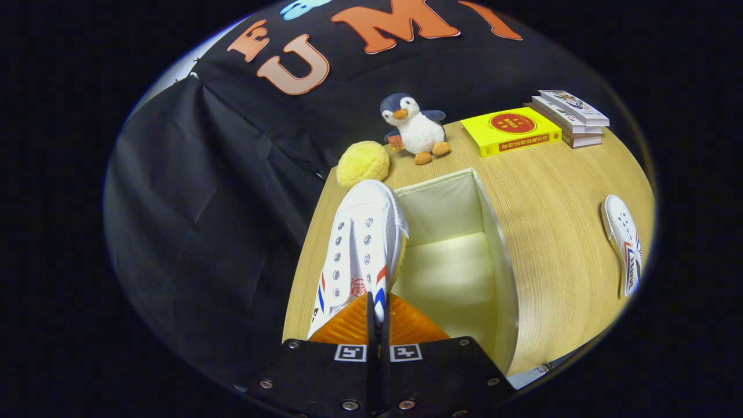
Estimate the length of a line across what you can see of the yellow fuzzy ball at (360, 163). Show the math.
Real span ≈ 15.2 cm
Endpoints: (335, 170), (389, 156)
Span in the image = √((389 − 335)² + (170 − 156)²) = 56 px
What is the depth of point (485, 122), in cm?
42.0
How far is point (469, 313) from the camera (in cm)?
22.5
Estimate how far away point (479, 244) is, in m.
0.279
